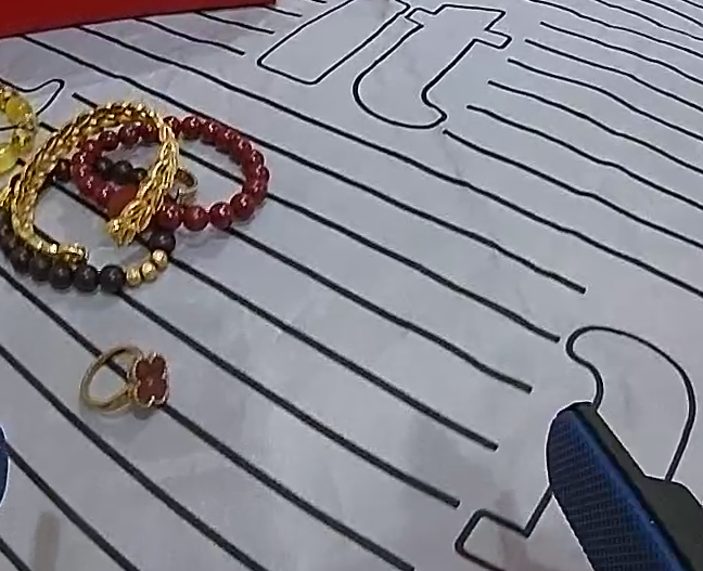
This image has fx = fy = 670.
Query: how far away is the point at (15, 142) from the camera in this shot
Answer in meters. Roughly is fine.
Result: 0.22 m
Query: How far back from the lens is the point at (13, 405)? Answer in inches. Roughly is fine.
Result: 6 in
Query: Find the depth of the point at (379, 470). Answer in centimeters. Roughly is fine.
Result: 15 cm
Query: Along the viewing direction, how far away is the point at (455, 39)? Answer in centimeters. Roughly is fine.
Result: 26 cm
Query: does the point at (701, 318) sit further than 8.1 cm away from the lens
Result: Yes
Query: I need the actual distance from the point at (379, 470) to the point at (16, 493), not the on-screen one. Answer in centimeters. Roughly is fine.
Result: 9 cm
